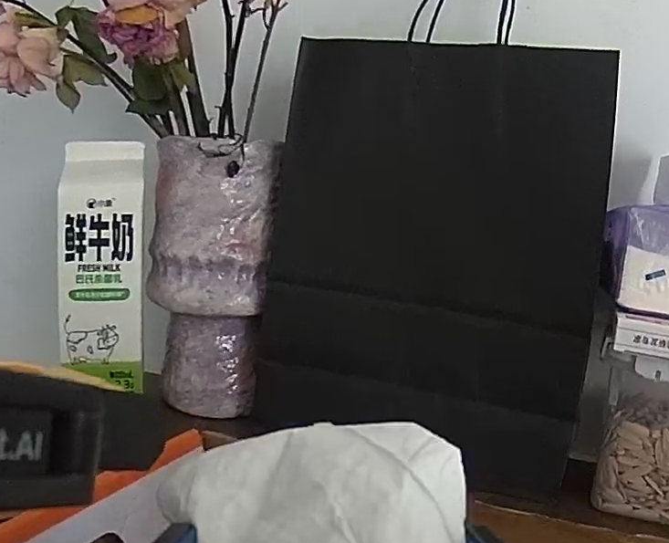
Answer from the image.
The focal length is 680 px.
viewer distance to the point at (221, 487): 139mm.
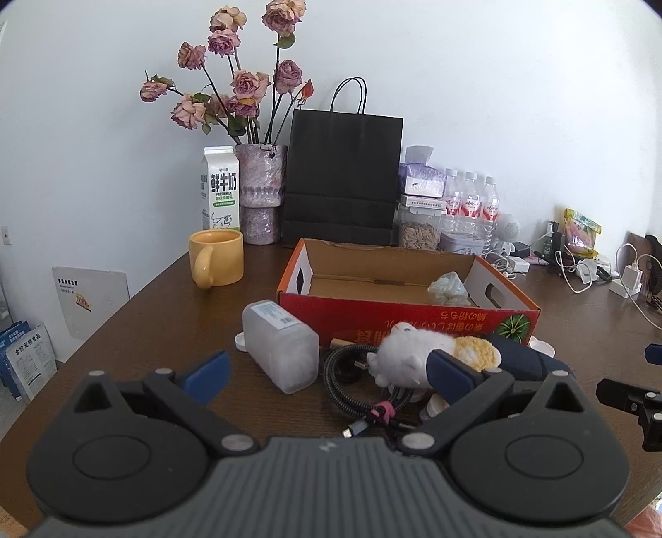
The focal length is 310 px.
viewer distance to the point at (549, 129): 702mm.
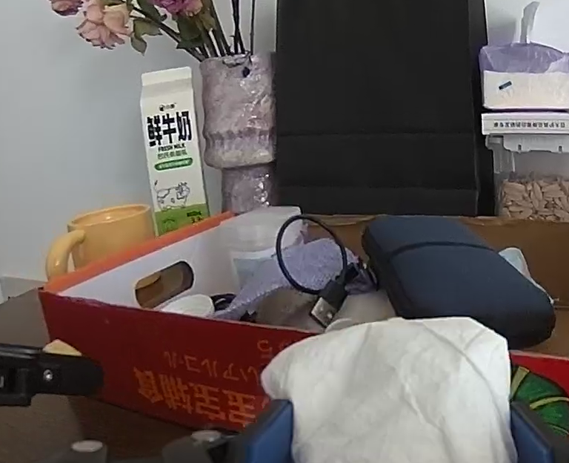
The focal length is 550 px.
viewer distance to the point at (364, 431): 119mm.
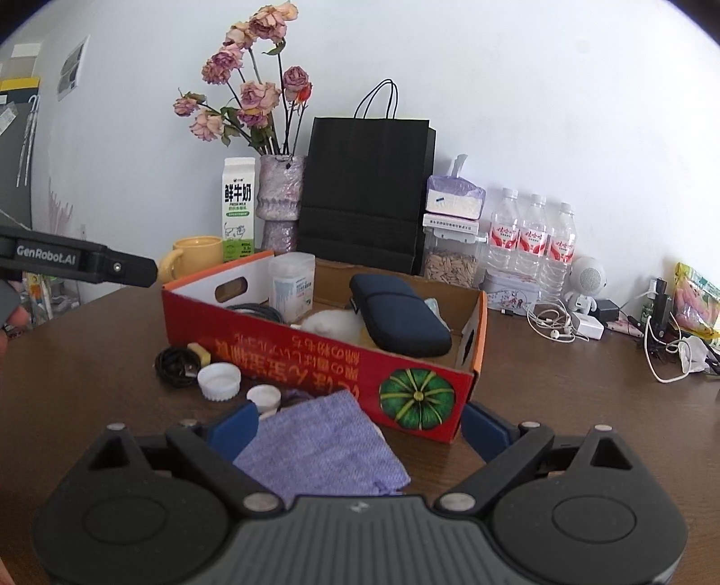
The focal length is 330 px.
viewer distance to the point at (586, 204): 562mm.
